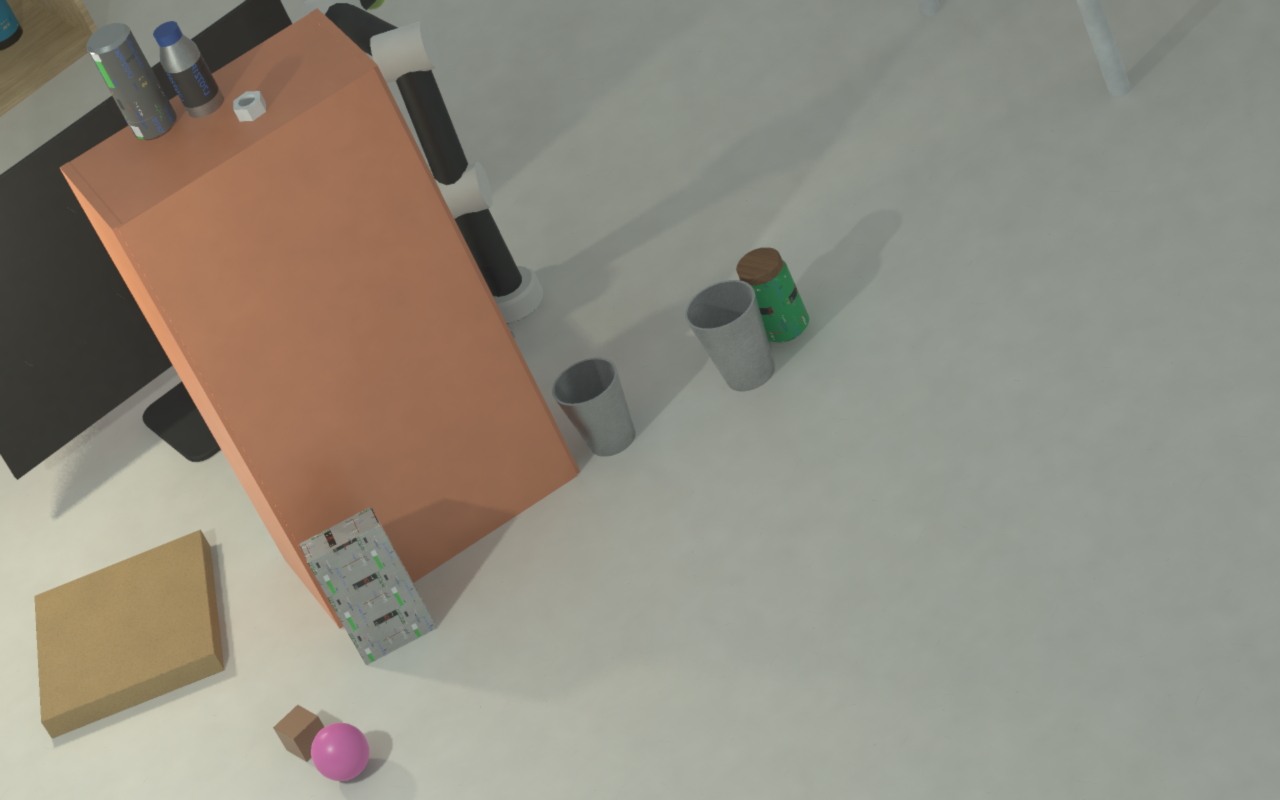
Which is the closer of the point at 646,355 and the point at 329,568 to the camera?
the point at 329,568

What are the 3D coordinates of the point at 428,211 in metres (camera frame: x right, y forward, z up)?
(-0.243, 4.470, 0.216)

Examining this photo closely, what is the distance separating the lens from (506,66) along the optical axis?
5477 mm

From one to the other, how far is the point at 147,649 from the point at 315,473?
353mm

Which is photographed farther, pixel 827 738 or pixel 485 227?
pixel 485 227

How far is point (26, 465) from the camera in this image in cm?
497.7

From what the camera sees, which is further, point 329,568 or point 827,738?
point 329,568

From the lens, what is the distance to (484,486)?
468.0 centimetres

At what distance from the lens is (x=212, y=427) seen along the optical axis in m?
4.632

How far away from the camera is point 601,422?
470.0cm

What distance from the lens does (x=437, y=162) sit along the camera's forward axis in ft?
16.050

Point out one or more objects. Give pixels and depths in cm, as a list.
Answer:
- bottle [187,71]: 436.7 cm
- jar [774,293]: 473.3 cm

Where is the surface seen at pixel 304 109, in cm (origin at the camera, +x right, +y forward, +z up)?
(-37.4, 434.1, 32.4)

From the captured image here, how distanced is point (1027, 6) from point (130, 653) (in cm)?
145.6

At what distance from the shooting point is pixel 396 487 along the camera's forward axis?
15.163ft

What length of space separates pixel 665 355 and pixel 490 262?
0.919ft

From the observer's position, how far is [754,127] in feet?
16.900

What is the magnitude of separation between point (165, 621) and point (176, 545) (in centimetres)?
13.9
